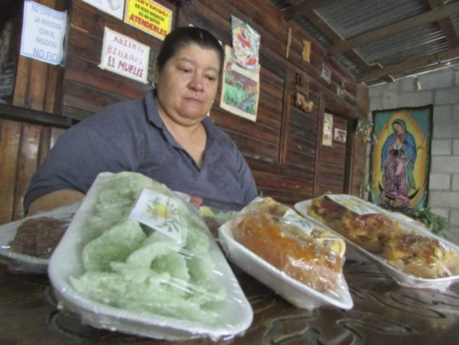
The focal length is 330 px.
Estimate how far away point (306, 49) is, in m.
4.195
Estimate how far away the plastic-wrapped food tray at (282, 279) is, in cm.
62.3
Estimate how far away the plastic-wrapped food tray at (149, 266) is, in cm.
41.0
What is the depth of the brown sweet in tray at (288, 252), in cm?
64.6
